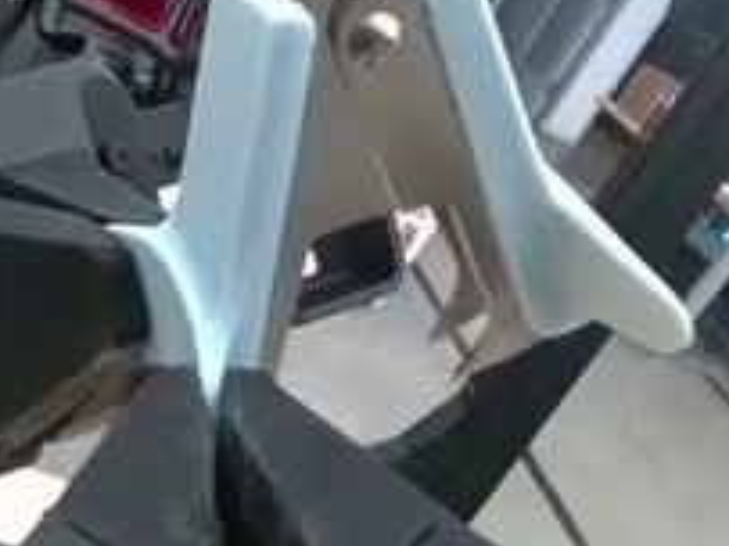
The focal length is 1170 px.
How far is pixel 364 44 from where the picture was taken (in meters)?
0.109

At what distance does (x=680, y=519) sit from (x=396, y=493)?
4.125 meters

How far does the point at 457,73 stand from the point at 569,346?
0.555 m

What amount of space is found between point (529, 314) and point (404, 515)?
0.055 metres

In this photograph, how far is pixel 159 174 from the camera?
0.212m

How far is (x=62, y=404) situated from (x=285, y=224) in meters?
0.050

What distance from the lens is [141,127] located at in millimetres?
206

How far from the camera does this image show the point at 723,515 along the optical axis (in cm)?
428.8

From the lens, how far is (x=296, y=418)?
0.095m

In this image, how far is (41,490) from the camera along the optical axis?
32.41 inches

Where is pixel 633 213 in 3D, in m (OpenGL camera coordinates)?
(0.130, 0.031, -0.626)

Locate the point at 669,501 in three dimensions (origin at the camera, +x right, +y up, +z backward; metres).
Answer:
(0.951, -0.734, -4.088)

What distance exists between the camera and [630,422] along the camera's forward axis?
4.631 meters

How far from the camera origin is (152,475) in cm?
8.1

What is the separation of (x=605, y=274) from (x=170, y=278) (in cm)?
4.7

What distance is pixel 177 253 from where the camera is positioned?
0.117 meters

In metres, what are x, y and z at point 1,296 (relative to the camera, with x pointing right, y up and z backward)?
(-0.044, -0.003, -0.136)
